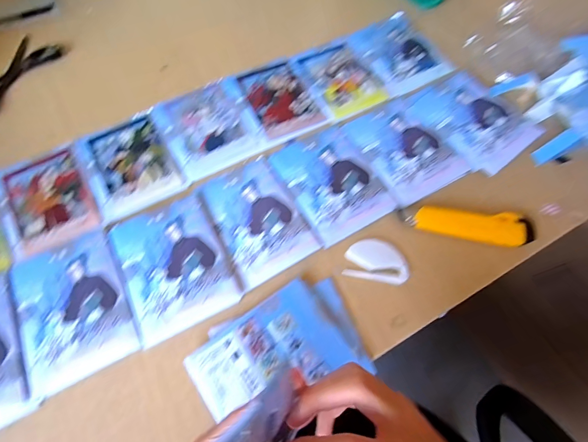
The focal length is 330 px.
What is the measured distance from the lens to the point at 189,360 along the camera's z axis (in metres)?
0.34

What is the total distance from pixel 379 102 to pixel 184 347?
40.5 centimetres

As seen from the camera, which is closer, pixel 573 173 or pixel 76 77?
pixel 573 173

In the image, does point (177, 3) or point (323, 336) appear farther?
point (177, 3)

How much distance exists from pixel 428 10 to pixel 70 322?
0.69 meters

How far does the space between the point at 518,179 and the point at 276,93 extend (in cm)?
34.3

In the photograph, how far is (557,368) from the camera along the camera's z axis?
747 mm

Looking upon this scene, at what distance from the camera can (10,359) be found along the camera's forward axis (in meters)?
0.34

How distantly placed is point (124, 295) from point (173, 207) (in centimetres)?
11.2

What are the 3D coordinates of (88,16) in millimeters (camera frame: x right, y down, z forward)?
(-335, -333, 544)

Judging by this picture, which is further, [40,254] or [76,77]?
[76,77]

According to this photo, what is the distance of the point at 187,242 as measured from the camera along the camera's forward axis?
38.4 cm

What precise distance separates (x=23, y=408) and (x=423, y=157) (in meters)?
0.52

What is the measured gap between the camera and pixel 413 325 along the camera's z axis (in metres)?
0.36

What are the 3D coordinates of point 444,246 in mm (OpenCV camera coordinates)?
(175, 29, 388)

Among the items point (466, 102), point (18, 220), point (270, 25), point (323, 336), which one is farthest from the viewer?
point (270, 25)

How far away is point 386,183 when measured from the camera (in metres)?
0.42

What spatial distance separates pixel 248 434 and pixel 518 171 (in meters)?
0.45

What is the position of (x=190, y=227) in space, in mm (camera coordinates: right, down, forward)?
(-121, 8, 391)

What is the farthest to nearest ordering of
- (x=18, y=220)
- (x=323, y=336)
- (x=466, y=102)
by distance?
(x=466, y=102)
(x=18, y=220)
(x=323, y=336)

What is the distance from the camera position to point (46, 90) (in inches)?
18.83

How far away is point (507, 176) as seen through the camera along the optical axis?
0.43 m

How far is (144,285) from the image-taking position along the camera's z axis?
0.37m
